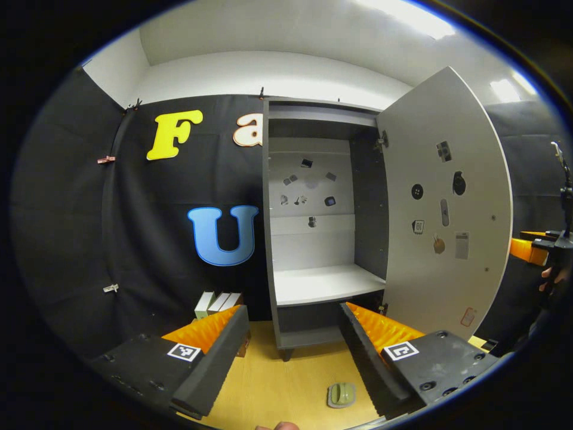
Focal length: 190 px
How do the point at x=367, y=144 and the grey cabinet seen at x=323, y=197 compare, which is closer to the camera? Return JSON.
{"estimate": "point at x=367, y=144"}
Find the distance between the point at x=143, y=180 and the camera. In cm, please. Return JSON.
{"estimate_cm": 71.5}
what is distance of the point at x=435, y=264 to the camera
In cm, please. Return JSON.
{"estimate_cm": 31.5}
Need depth of the point at x=372, y=131 from the camera. In cm, please. Return JSON.
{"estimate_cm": 57.4}
What's the range from the camera to the point at x=237, y=93? In cm, please. Return JSON.
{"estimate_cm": 85.8}
Between the grey cabinet seen at x=323, y=197 and the point at x=312, y=81, how far is it? In cm, please. Return JSON.
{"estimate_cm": 91.9}
What distance separates the point at x=312, y=81 from the camera? In cm, please. Return JSON.
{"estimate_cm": 95.0}
How far is the point at x=372, y=131 from the point at x=303, y=112? In cm, please. Return JSON.
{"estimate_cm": 26.5}
